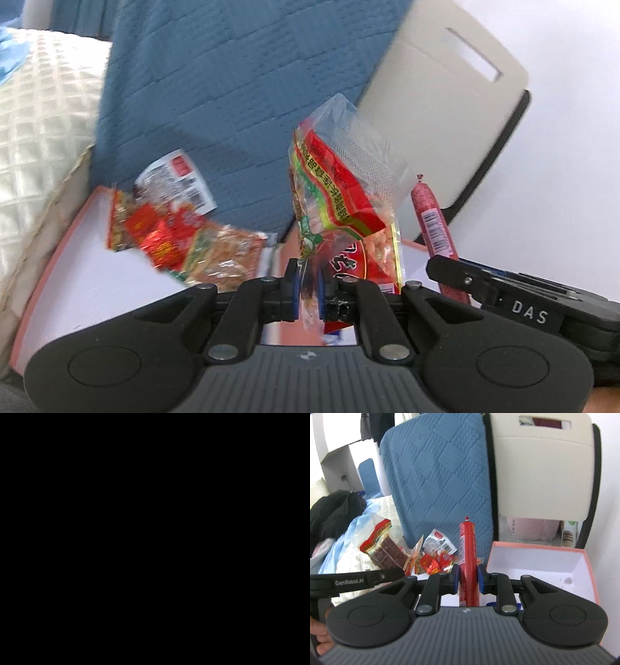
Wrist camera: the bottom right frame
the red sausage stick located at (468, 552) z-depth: 147 millimeters
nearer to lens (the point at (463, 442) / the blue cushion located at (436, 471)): The point at (463, 442)
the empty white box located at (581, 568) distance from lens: 329 millimeters
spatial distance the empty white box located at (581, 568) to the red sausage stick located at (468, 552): 395 millimeters
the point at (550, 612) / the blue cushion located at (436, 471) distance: 397 millimeters
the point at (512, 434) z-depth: 278 millimeters
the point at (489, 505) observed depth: 379 millimeters
